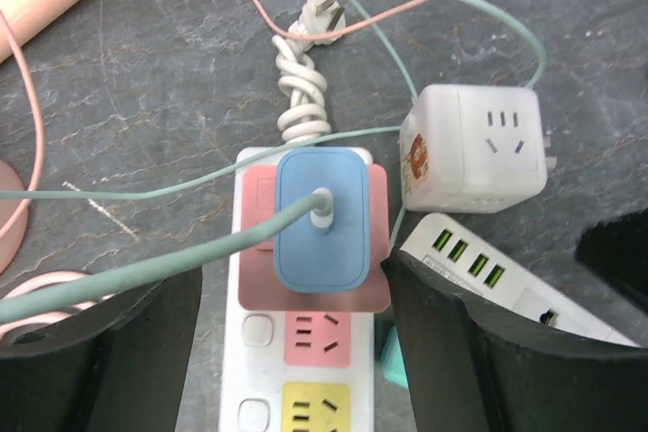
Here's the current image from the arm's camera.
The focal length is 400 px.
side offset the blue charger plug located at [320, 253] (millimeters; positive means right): 7
